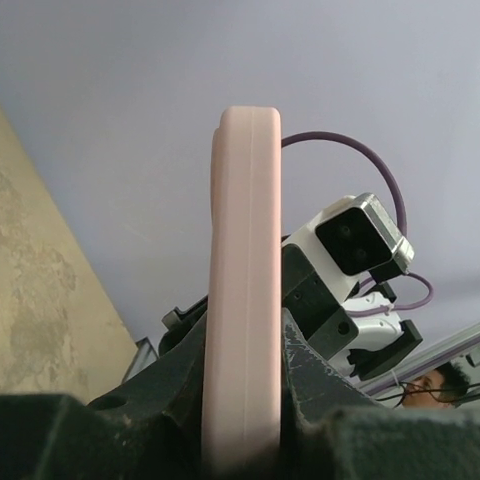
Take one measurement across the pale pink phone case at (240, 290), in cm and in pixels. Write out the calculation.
Physical size ≈ 1.2 cm
Edges: (209, 290), (280, 291)
Size in the image = √((280 - 209)² + (291 - 290)²) = 71 px
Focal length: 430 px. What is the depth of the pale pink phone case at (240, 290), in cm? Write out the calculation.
Depth = focal length × physical size / size in the image = 430 × 1.2 / 71 = 7.3 cm
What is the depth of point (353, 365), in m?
0.578
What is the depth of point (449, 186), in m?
0.842
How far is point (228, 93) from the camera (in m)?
0.777
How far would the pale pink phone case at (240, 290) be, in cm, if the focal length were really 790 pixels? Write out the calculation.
Depth = focal length × physical size / size in the image = 790 × 1.2 / 71 = 13.4 cm
